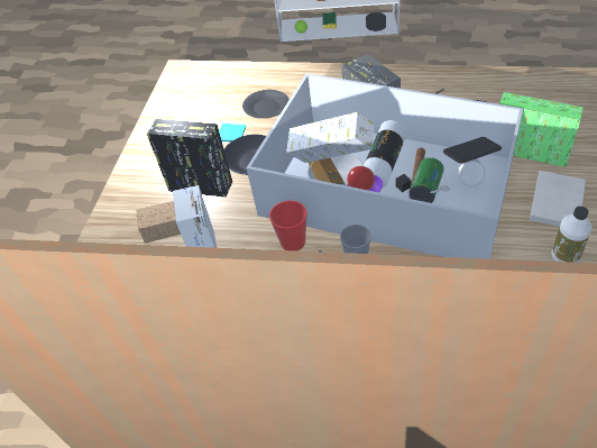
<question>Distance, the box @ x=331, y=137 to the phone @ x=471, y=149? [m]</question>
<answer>About 0.36 meters.</answer>
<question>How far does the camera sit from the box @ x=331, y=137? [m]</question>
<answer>Close to 1.42 meters.</answer>
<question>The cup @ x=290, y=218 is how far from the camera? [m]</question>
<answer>I'd say 1.50 meters.</answer>
